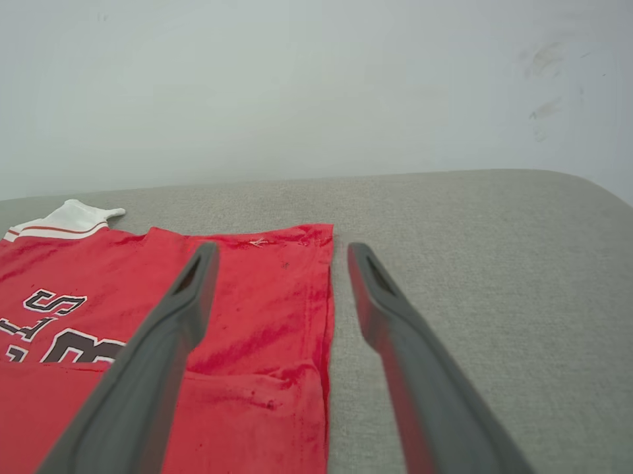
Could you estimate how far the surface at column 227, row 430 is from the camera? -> It's about 8 inches away.
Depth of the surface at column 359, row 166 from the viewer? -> The surface at column 359, row 166 sits about 26 inches away.
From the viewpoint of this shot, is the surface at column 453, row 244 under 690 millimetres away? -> yes
